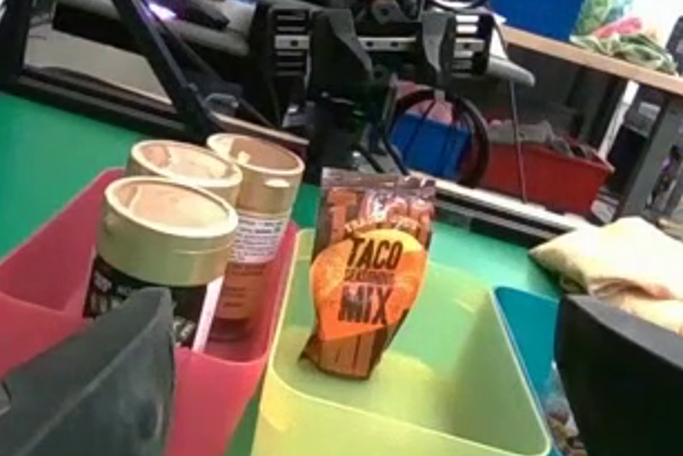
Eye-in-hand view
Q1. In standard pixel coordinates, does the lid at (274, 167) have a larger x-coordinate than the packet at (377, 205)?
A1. no

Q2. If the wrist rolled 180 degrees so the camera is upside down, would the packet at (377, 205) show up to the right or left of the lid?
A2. left

